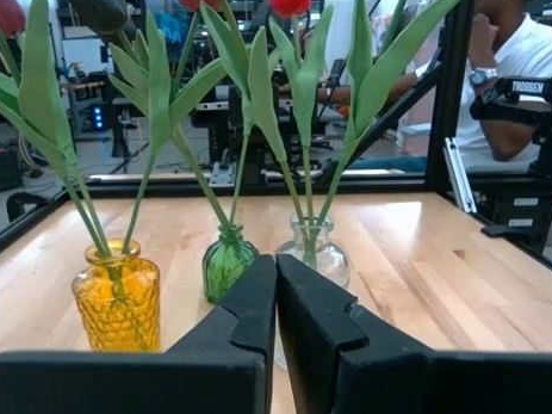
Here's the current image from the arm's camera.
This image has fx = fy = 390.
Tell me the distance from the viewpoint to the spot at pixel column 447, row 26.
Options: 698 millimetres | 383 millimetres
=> 698 millimetres
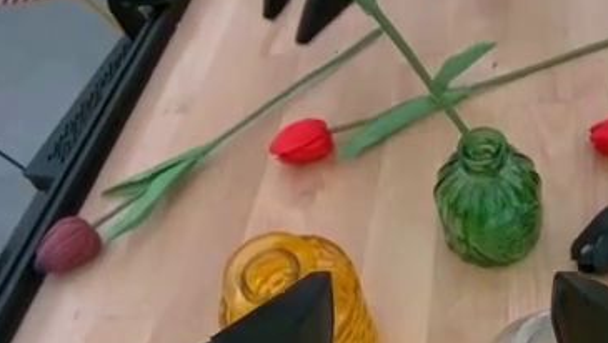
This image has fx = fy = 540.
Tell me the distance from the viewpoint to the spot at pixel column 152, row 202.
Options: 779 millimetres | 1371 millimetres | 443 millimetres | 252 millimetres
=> 443 millimetres
